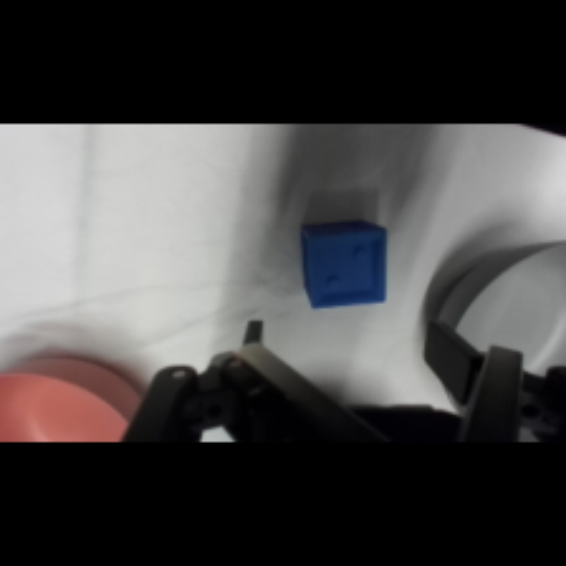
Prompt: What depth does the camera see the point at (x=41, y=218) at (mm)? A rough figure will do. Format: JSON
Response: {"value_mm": 252}

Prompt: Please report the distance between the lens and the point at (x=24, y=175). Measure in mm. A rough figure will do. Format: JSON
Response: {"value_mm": 243}

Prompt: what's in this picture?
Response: a blue cube sits on a white cloth-like surface with a black gripper in front of it, plus a pinkish-red round dish and a pale grey one partly in view at the sides.

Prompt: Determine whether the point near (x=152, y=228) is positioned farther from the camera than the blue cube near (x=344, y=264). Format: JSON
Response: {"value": true}

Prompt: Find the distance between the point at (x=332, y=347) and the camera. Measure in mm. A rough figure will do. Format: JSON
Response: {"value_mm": 292}

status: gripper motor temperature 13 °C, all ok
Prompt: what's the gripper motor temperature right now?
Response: the gripper motor is at 13 °C.

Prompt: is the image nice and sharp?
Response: no, it's fairly soft and blurry, like a low-resolution shot.

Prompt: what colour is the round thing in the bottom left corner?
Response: pinkish red

